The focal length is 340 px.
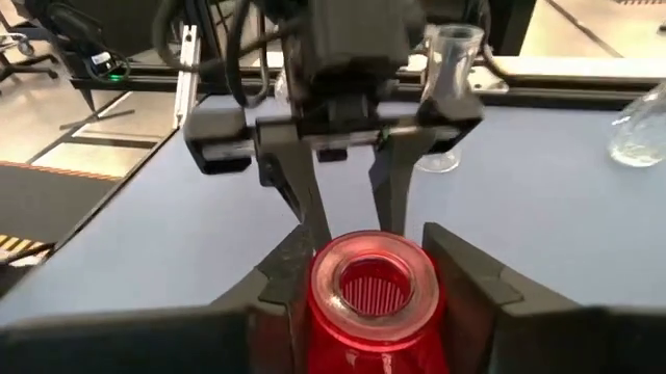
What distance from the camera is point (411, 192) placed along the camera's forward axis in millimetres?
352

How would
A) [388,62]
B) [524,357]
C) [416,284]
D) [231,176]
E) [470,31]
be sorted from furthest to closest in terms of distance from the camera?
[231,176]
[470,31]
[388,62]
[416,284]
[524,357]

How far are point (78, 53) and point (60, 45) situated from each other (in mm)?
30

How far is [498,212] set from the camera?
1.065 feet

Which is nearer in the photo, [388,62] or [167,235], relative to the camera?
[388,62]

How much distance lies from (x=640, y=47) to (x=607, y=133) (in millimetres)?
3254

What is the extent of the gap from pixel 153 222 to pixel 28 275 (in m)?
0.11

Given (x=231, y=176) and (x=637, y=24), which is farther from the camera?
(x=637, y=24)

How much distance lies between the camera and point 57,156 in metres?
1.97

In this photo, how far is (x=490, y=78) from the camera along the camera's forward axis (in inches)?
19.38

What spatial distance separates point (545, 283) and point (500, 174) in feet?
0.45

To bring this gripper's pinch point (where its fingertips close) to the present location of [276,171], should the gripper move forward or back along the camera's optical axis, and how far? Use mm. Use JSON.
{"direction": "forward", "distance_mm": 74}

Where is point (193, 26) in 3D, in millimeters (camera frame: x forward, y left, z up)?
(495, 204, 234)

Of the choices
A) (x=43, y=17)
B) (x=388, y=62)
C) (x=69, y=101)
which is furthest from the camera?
(x=69, y=101)

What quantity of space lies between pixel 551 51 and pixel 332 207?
3.19m

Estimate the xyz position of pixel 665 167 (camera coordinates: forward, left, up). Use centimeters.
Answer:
(36.0, -35.8, 1.8)

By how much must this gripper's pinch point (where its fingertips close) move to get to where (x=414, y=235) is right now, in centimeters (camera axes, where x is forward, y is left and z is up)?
(20.1, -6.6, -2.8)

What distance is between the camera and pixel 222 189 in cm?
37.3

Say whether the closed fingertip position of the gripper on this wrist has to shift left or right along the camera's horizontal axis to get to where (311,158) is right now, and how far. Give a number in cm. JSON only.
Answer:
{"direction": "left", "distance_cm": 2.1}

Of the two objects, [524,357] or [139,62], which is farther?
[139,62]

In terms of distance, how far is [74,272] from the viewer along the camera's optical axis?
29.7 cm

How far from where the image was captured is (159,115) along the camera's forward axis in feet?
7.50

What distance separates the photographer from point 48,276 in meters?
0.29

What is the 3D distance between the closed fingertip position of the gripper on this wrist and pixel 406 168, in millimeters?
97

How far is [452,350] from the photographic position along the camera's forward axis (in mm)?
81

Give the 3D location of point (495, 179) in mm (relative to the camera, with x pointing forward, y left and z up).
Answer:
(361, -176, 6)

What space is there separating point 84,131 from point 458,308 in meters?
2.69
